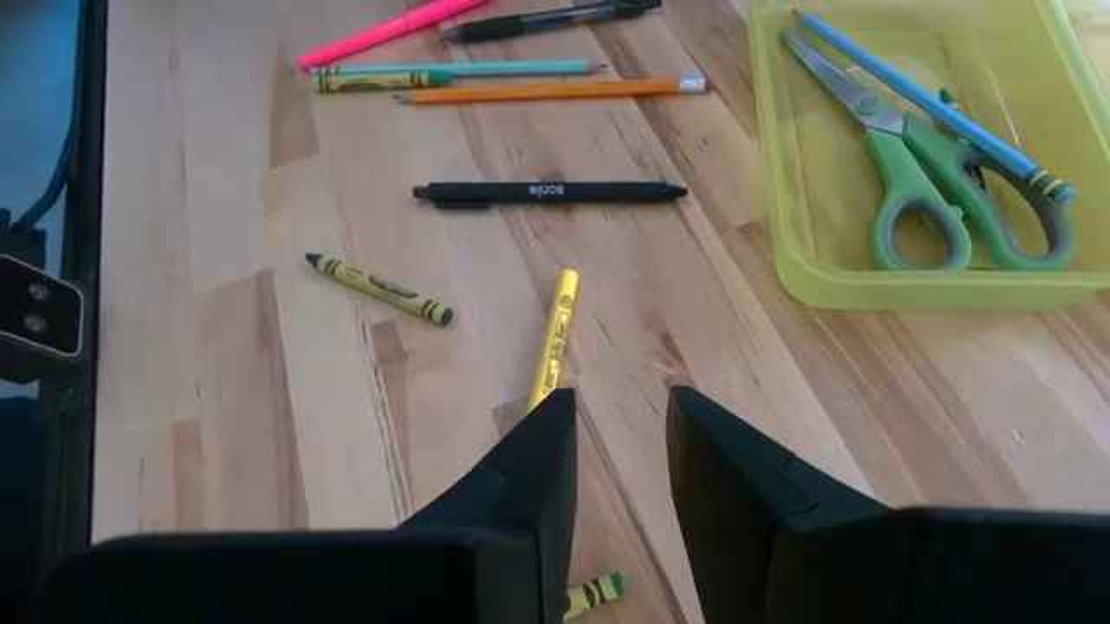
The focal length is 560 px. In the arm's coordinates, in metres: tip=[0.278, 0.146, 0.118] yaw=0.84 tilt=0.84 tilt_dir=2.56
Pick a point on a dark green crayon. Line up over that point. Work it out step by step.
Dark green crayon: at (377, 288)
Spot straight below the gripper: (644, 509)
Gap right in the image ≈ -0.125 m
Gap up in the image ≈ 0.105 m
Image right, in the arm's axes = (cos(yaw), sin(yaw)) = (cos(0.84), sin(0.84)) = (0.667, 0.745)
Image up, in the arm's axes = (-sin(yaw), cos(yaw)) = (-0.745, 0.667)
Move = gap right × image right + gap up × image up = -0.125 × (0.667, 0.745) + 0.105 × (-0.745, 0.667) = (-0.162, -0.023) m
Target = tip + move = (0.278, 0.146) + (-0.162, -0.023) = (0.116, 0.123) m
Length of the move = √((-0.162)² + (-0.023)²) = 0.164 m
Already lined up (within 0.02 m)? 0.164 ≥ 0.02, so no
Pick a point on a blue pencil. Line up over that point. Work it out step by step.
Blue pencil: at (942, 111)
Spot straight below the gripper: (644, 509)
Gap right in the image ≈ 0.155 m
Gap up in the image ≈ 0.179 m
Image right, in the arm's axes = (cos(yaw), sin(yaw)) = (cos(0.84), sin(0.84)) = (0.667, 0.745)
Image up, in the arm's axes = (-sin(yaw), cos(yaw)) = (-0.745, 0.667)
Move = gap right × image right + gap up × image up = 0.155 × (0.667, 0.745) + 0.179 × (-0.745, 0.667) = (-0.030, 0.235) m
Target = tip + move = (0.278, 0.146) + (-0.030, 0.235) = (0.248, 0.381) m
Length of the move = √((-0.030)² + 0.235²) = 0.237 m
Already lined up (within 0.02 m)? 0.237 ≥ 0.02, so no
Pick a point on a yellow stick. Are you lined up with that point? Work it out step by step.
Yellow stick: at (554, 338)
Spot straight below the gripper: (644, 509)
Gap right in the image ≈ -0.036 m
Gap up in the image ≈ 0.073 m
Image right, in the arm's axes = (cos(yaw), sin(yaw)) = (cos(0.84), sin(0.84)) = (0.667, 0.745)
Image up, in the arm's axes = (-sin(yaw), cos(yaw)) = (-0.745, 0.667)
Move = gap right × image right + gap up × image up = -0.036 × (0.667, 0.745) + 0.073 × (-0.745, 0.667) = (-0.078, 0.022) m
Target = tip + move = (0.278, 0.146) + (-0.078, 0.022) = (0.200, 0.168) m
Length of the move = √((-0.078)² + 0.022²) = 0.081 m
Lined up (within 0.02 m)? 0.081 ≥ 0.02, so no
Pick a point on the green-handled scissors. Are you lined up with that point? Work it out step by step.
Green-handled scissors: at (925, 165)
Spot straight below the gripper: (644, 509)
Gap right in the image ≈ 0.146 m
Gap up in the image ≈ 0.158 m
Image right, in the arm's axes = (cos(yaw), sin(yaw)) = (cos(0.84), sin(0.84)) = (0.667, 0.745)
Image up, in the arm's axes = (-sin(yaw), cos(yaw)) = (-0.745, 0.667)
Move = gap right × image right + gap up × image up = 0.146 × (0.667, 0.745) + 0.158 × (-0.745, 0.667) = (-0.020, 0.214) m
Target = tip + move = (0.278, 0.146) + (-0.020, 0.214) = (0.258, 0.360) m
Length of the move = √((-0.020)² + 0.214²) = 0.215 m
Lined up (within 0.02 m)? 0.215 ≥ 0.02, so no
